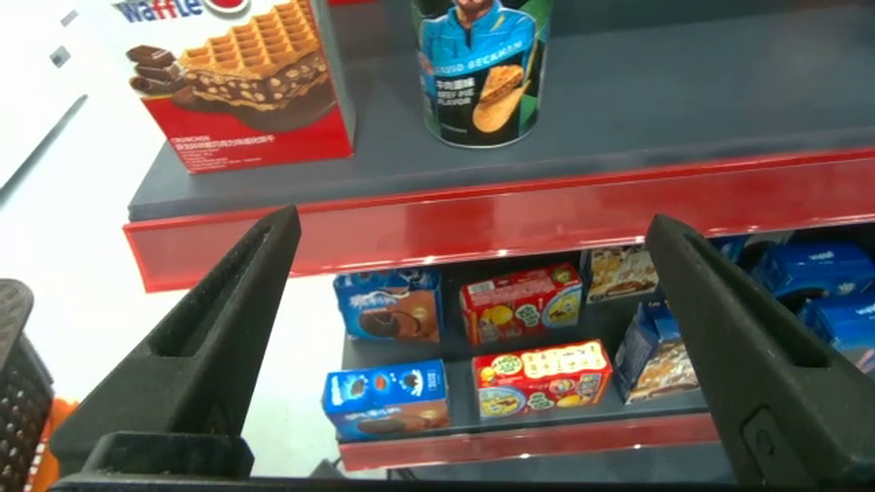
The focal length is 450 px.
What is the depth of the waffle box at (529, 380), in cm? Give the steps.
True span ≈ 14.4 cm
Edge pixels: (478, 388), (611, 369)
Span in the image = √((611 − 478)² + (388 − 369)²) = 134 px
Depth = focal length × true span / span in the image = 450 × 14.4 / 134 = 48.4 cm
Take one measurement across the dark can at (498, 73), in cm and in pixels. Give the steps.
True span ≈ 6.1 cm
Edge pixels: (420, 73), (542, 73)
Span in the image = 542 − 420 = 122 px
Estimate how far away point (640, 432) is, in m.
0.526
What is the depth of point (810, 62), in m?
0.275
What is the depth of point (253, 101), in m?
0.220
